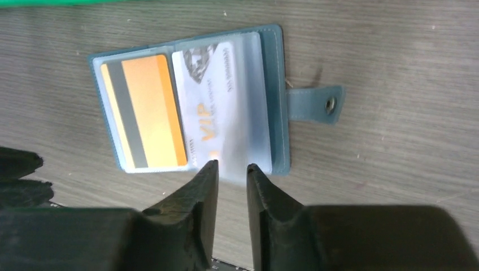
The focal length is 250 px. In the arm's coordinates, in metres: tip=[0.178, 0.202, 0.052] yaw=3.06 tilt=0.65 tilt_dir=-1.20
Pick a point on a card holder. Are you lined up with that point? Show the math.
Card holder: pixel (307, 104)
Spot straight below the gripper: (245, 152)
Gap right in the picture ~ 0.040 m
Gap up in the picture ~ 0.034 m
Picture right, in the arm's axes = (cos(yaw), sin(yaw)) = (cos(3.06), sin(3.06)) = (-0.997, 0.082)
Picture up, in the arm's axes = (-sin(yaw), cos(yaw)) = (-0.082, -0.997)
Move = gap right * picture right + gap up * picture up = 0.040 * (-0.997, 0.082) + 0.034 * (-0.082, -0.997) = (-0.043, -0.031) m
Target = tip + move = (0.178, 0.202) + (-0.043, -0.031) = (0.135, 0.171) m
Length of the move = sqrt((-0.043)**2 + (-0.031)**2) = 0.053 m
Lined up (within 0.02 m)? 0.053 >= 0.02, so no
